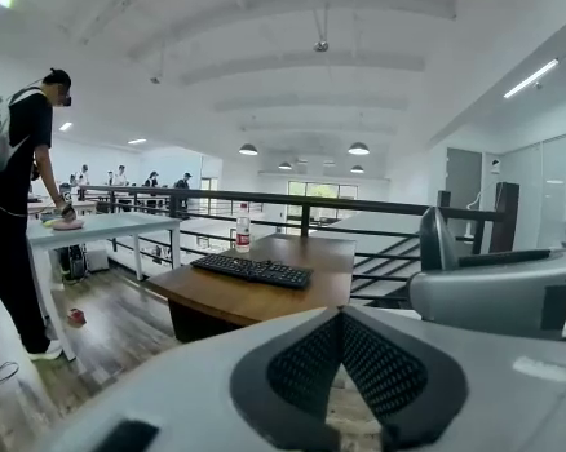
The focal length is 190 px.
**For this image, determine the depth of the keyboard at pixel (252,269). Answer in m. Digits only.**
0.66

**Could you work out the distance between the keyboard at pixel (252,269) and the surface at (381,116)? Answer in m. Digits only.**
5.39

**How far does the camera sit from the surface at (443,153)? Answer in m. Digits only.**
2.86

**Please estimate how far the surface at (344,52) lies from the surface at (500,213). Answer in m. Digits only.**
3.48

**From this vantage point, how far off is the surface at (348,75)? Answer in m. Digits only.**
3.13

**Find the depth of the surface at (381,116). Answer in m. Digits only.**
4.25

